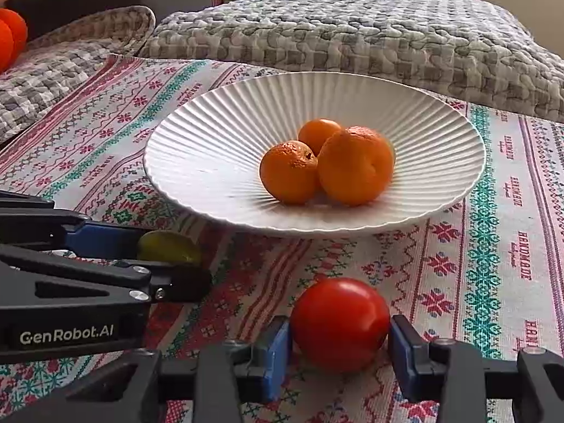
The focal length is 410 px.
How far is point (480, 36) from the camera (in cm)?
40.7
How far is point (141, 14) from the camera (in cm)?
48.4
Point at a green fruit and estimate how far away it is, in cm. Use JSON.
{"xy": [170, 247], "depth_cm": 18.6}
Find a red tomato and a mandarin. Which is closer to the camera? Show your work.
Red tomato: pixel (341, 319), depth ~ 12.9 cm
Mandarin: pixel (356, 163), depth ~ 20.5 cm
Comparison: 12.9 < 20.5
Answer: red tomato
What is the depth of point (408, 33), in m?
0.410
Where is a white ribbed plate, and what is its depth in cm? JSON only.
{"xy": [203, 155], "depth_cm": 25.2}
